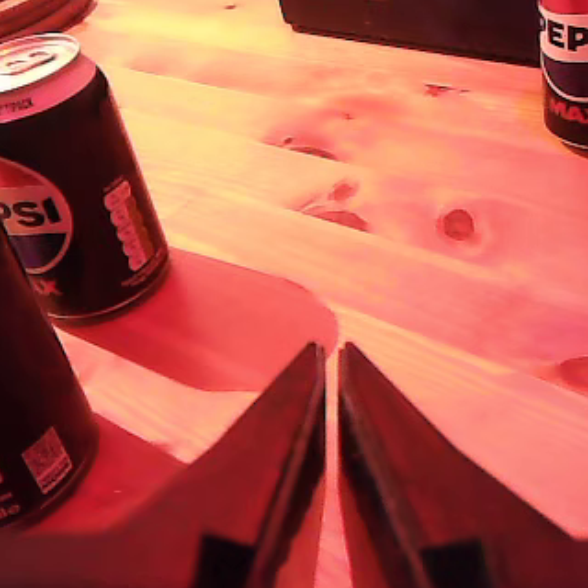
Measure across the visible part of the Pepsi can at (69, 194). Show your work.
True size ≈ 12.2 cm
Opposite edges: (0, 45), (121, 305)
Apparent size = √((121 − 0)² + (305 − 45)²) = 287 px
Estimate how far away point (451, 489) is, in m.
0.086
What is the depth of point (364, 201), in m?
0.415
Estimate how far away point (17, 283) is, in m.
0.262
